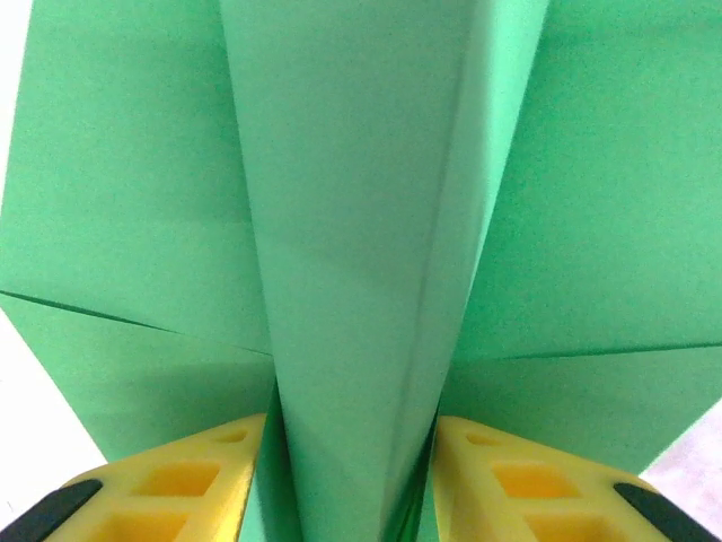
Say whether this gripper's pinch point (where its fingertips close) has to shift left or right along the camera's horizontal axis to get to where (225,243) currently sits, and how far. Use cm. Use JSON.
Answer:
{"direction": "left", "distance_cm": 2.5}

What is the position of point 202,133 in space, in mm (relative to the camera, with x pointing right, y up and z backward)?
(-26, 25, -77)

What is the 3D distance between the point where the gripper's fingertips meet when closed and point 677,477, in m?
0.075

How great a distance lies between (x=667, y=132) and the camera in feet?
0.224

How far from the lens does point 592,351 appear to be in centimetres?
7.9

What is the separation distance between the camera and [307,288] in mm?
68

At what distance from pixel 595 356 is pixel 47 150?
10.6cm

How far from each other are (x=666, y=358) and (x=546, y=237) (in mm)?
31

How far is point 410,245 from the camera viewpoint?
0.061 metres

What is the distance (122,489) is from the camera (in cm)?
6.3

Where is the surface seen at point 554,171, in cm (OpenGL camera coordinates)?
(3.3, 1.7, -7.1)

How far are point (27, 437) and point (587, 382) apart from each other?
0.123 metres

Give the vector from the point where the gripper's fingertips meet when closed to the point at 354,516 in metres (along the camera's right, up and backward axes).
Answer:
(-0.001, -0.013, 0.008)

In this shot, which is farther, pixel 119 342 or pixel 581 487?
pixel 119 342

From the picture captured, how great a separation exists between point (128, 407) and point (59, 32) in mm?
72

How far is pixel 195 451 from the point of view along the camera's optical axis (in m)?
0.074

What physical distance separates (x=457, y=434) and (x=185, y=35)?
0.274ft

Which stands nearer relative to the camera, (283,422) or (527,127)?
(527,127)

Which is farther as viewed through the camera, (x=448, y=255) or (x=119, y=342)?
(x=119, y=342)

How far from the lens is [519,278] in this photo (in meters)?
0.077

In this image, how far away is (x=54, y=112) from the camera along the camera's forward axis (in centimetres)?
7.9

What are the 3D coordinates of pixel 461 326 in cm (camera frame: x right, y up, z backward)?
(2.0, -0.9, -8.0)

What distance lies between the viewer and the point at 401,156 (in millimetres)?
57
